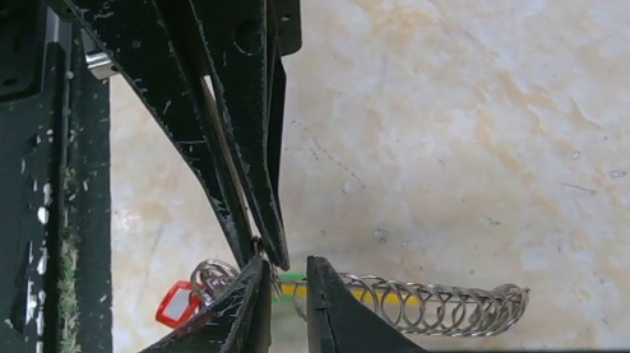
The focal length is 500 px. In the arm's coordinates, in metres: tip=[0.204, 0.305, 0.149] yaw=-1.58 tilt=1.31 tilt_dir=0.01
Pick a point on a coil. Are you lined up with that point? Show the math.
Coil: at (429, 310)
Where the gripper would land, going straight down: (314, 343)
Offset right in the picture ≈ 0.065 m
Offset up in the picture ≈ 0.018 m
Picture right, in the arm's axes = (cos(yaw), sin(yaw)) = (cos(-1.58), sin(-1.58)) = (-0.009, -1.000)
Picture up, in the arm's axes = (-sin(yaw), cos(yaw)) = (1.000, -0.009)
Move = offset right * picture right + offset up * picture up = 0.065 * (-0.009, -1.000) + 0.018 * (1.000, -0.009) = (0.017, -0.065) m
Target = tip + move = (0.204, 0.305) + (0.017, -0.065) = (0.221, 0.240) m
Distance to move = sqrt(0.017^2 + (-0.065)^2) = 0.067 m
Lined up (within 0.02 m)? 0.067 >= 0.02, so no
